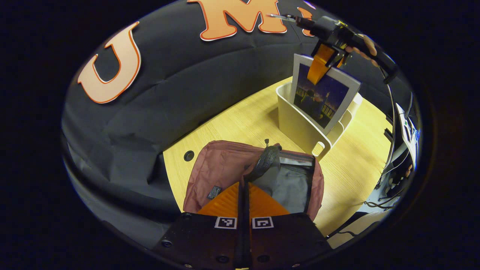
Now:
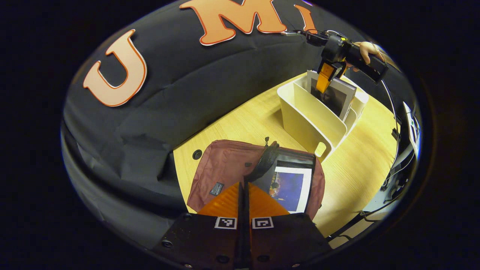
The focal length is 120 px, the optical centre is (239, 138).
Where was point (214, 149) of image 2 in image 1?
[211, 150]
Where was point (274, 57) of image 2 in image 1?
[271, 56]
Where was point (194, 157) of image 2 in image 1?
[185, 159]
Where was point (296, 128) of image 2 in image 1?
[293, 128]
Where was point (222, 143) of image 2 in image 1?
[219, 144]
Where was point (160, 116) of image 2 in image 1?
[150, 114]
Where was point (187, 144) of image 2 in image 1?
[178, 145]
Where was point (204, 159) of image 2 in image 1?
[199, 161]
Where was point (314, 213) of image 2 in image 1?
[315, 213]
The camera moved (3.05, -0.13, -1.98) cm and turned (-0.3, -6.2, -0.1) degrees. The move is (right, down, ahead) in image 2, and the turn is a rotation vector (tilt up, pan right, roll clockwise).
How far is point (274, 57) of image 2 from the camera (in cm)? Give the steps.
Match in image 1: (271, 56)
Lens distortion: too large to triangulate
Depth by eye: about 41.9 cm
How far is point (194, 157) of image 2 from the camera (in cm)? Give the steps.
Match in image 1: (185, 159)
Lens distortion: too large to triangulate
Depth by eye: about 56.3 cm
